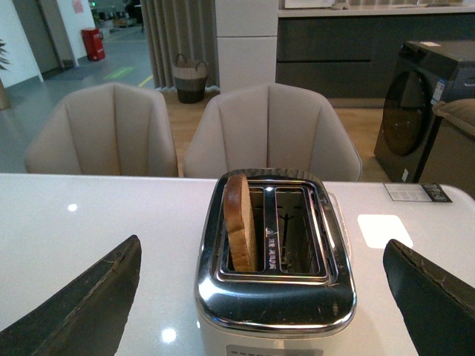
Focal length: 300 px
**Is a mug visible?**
no

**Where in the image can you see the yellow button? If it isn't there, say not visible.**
not visible

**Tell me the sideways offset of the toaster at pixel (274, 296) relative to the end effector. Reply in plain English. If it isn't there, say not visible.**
That's 25 mm to the right.

